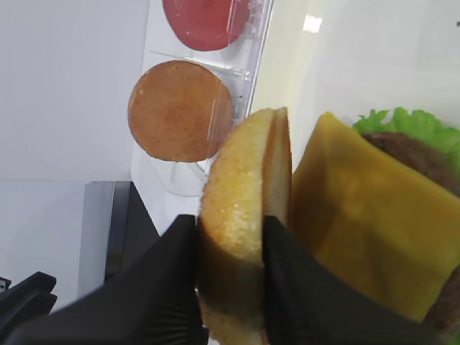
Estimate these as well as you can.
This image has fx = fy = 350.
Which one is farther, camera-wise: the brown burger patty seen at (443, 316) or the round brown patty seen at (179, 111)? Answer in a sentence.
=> The more distant is the round brown patty.
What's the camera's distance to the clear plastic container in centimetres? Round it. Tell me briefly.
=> 35 cm from the camera.
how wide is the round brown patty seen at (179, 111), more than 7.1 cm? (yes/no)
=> yes
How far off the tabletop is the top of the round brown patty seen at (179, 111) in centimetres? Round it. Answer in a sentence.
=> It reaches 10 cm.
